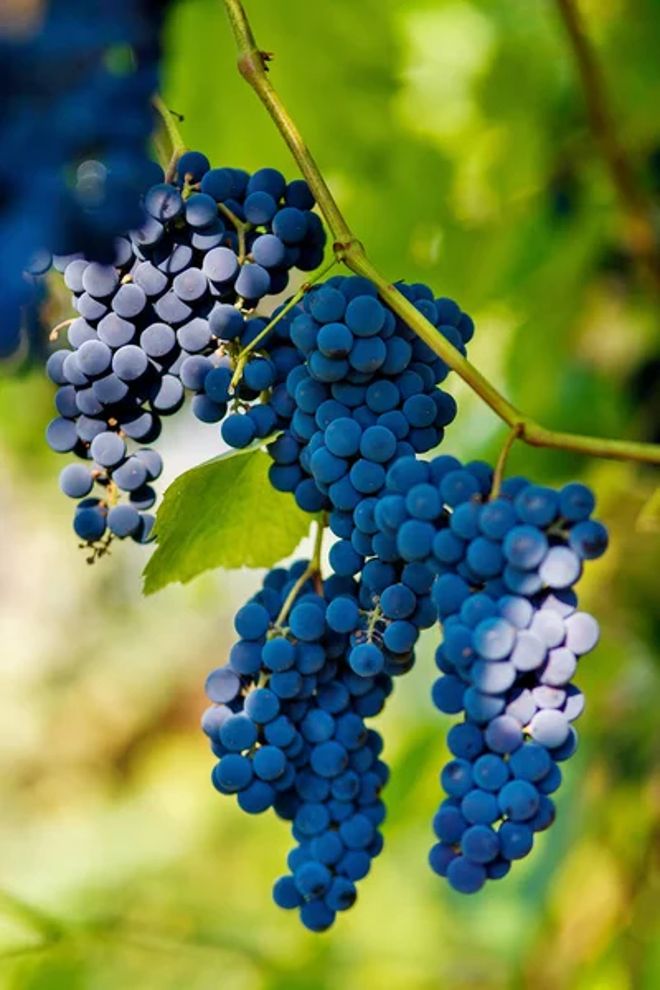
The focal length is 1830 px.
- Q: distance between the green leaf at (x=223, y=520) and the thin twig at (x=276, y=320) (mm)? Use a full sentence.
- A string stretched from the green leaf at (x=223, y=520) to the thin twig at (x=276, y=320) would measure 109 mm.
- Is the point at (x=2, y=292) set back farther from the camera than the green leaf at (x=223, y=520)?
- no
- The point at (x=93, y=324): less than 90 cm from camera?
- yes
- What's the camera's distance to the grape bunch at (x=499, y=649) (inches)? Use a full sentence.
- Along the camera's viewing axis, the grape bunch at (x=499, y=649) is 24.3 in out.
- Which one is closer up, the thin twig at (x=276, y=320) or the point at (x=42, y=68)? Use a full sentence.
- Of the two, the thin twig at (x=276, y=320) and the point at (x=42, y=68), the one nearest the camera is the point at (x=42, y=68).
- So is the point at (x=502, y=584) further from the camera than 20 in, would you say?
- yes
